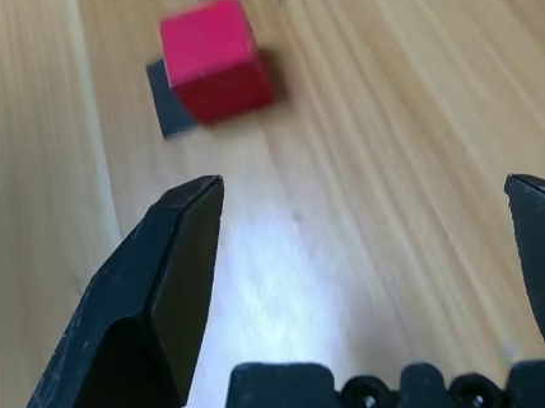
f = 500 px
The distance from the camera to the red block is 21.1 centimeters.
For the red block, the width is 4.0 centimeters.
